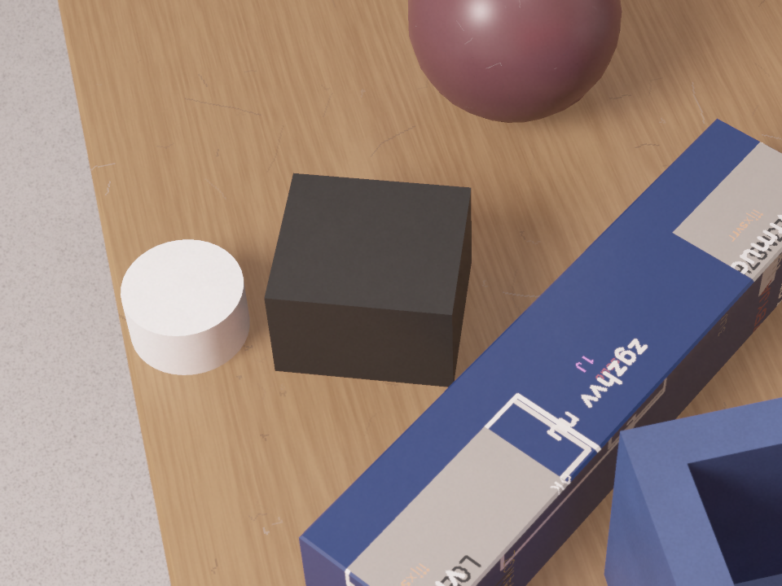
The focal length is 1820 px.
[request] Nearer to camera: the surface at (538, 347), or the surface at (103, 271)?
[reply] The surface at (538, 347) is in front.
[request] If you stretched a string from the cylinder at (186, 307) straight to the block at (371, 279), how long would it be?
[reply] 2.4 inches
[request] Is the surface at (736, 458) more in the foreground than the cylinder at (186, 307)?
[reply] yes
